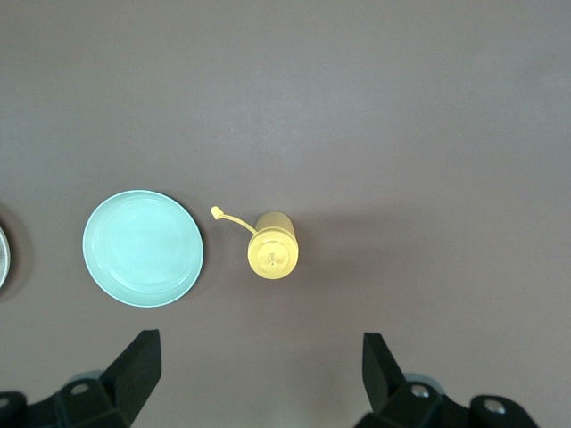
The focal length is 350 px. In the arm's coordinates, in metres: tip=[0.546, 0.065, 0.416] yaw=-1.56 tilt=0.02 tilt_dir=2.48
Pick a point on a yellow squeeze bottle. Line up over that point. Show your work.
Yellow squeeze bottle: at (272, 245)
Spot straight below the gripper: (279, 237)
Gap right in the image: about -0.008 m
Gap up in the image: about -0.008 m
Image right, in the arm's axes = (cos(yaw), sin(yaw)) = (cos(-1.56), sin(-1.56)) = (0.011, -1.000)
Image up, in the arm's axes = (-sin(yaw), cos(yaw)) = (1.000, 0.011)
Move = gap right * image right + gap up * image up = -0.008 * (0.011, -1.000) + (-0.008) * (1.000, 0.011) = (-0.008, 0.008) m
New position = tip + move = (0.546, 0.065) + (-0.008, 0.008) = (0.538, 0.073) m
Distance to move = sqrt((-0.008)^2 + 0.008^2) = 0.011 m
Lined up already (within 0.02 m)? 0.011 < 0.02, so yes
